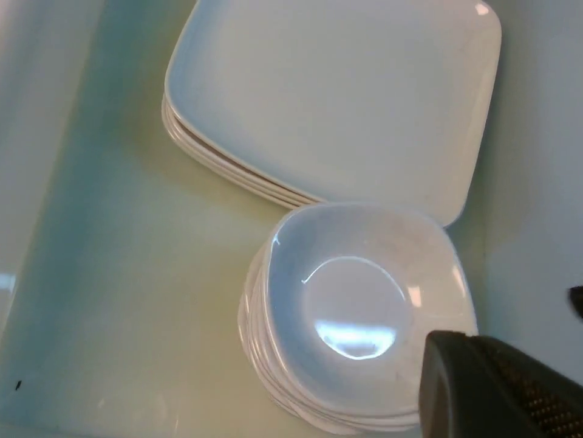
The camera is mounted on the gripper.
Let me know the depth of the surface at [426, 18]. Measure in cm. roughly 46.5cm
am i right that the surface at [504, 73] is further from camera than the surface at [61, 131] yes
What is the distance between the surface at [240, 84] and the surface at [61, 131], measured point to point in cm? roughly 13.1cm
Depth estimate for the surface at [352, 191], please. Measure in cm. roughly 39.3cm
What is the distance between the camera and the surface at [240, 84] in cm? roughly 40.1cm
